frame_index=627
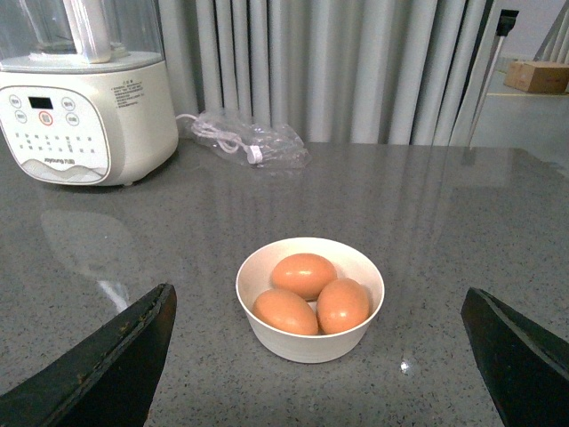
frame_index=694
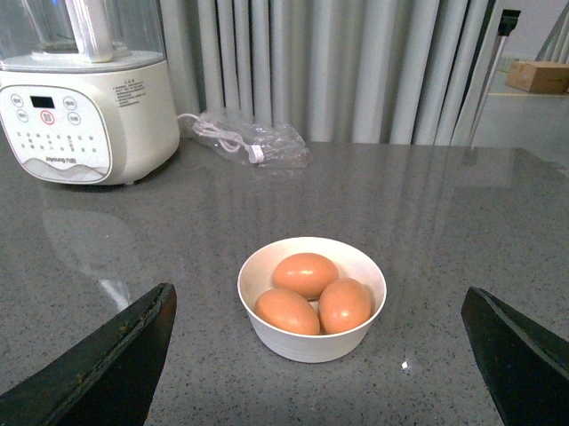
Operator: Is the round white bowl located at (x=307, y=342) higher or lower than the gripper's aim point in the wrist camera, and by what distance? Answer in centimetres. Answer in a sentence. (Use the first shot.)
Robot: Go 13.2 centimetres down.
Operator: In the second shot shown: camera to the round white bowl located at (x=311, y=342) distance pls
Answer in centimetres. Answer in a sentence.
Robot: Its depth is about 25.0 centimetres.
